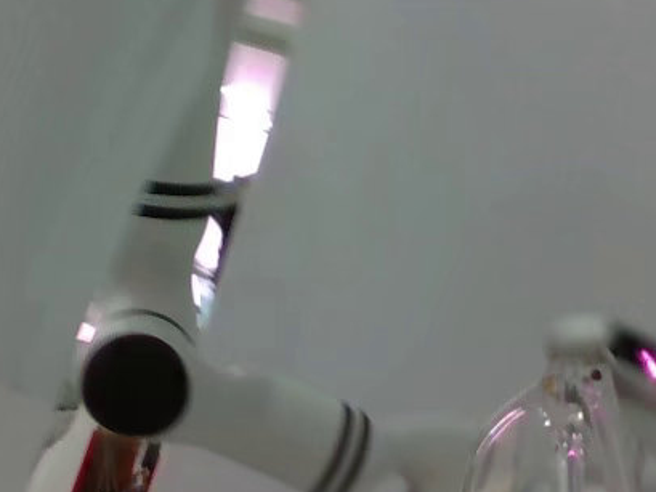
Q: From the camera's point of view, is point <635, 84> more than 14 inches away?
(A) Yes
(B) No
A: A
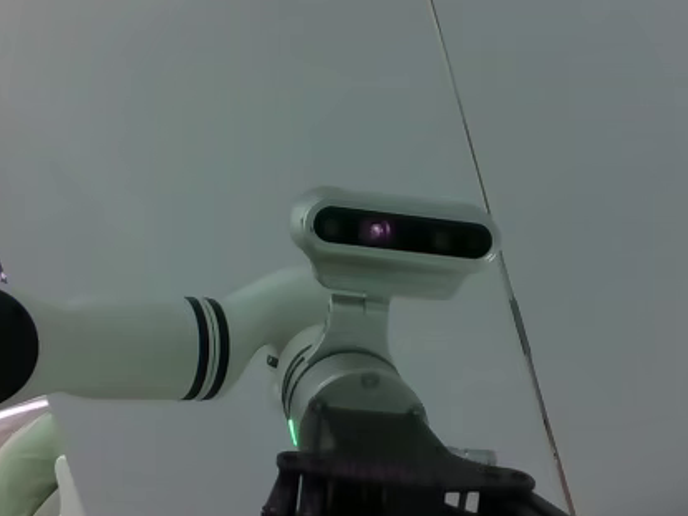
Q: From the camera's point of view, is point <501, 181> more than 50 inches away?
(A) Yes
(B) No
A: B
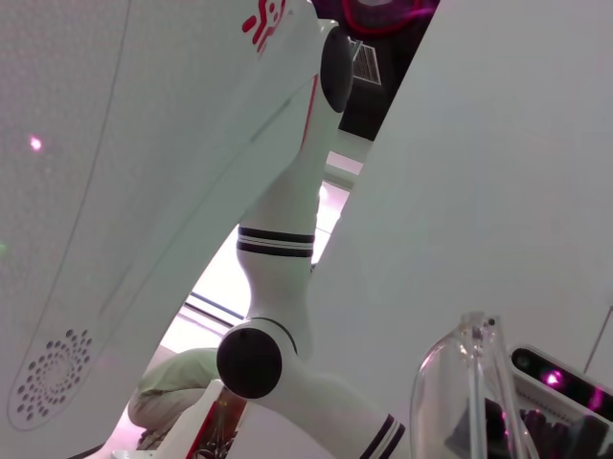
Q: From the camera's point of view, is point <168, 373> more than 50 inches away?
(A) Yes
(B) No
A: A
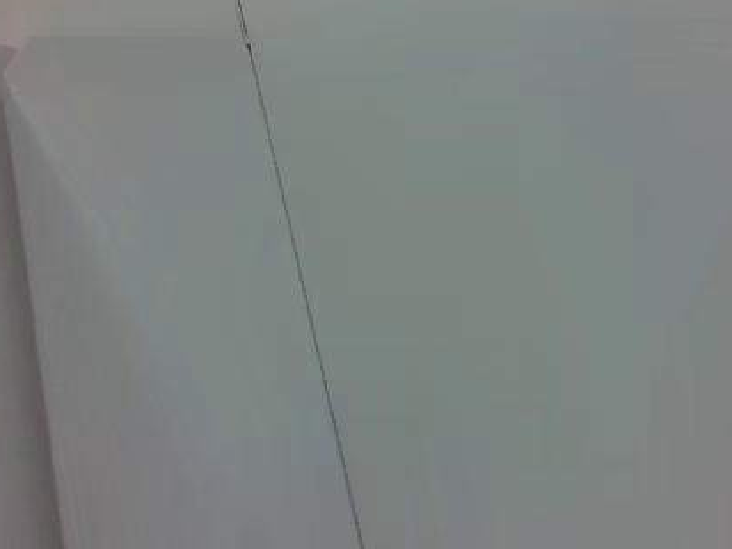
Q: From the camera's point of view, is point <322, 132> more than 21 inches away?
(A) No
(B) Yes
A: B
